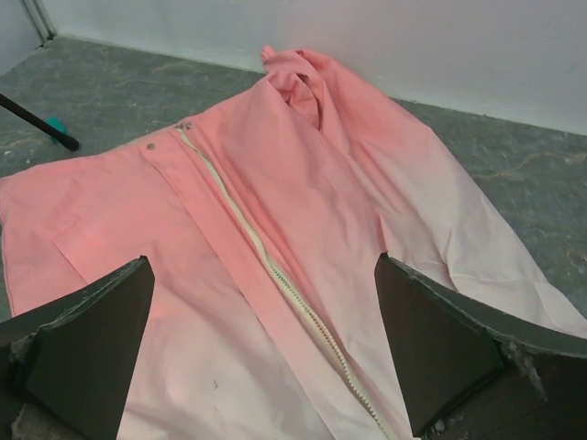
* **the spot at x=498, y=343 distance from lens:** 7 centimetres.
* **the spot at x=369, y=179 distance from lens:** 51 centimetres.
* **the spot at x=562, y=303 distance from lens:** 37 centimetres.
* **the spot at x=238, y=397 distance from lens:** 34 centimetres.
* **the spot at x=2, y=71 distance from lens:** 77 centimetres.
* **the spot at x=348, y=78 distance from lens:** 58 centimetres.
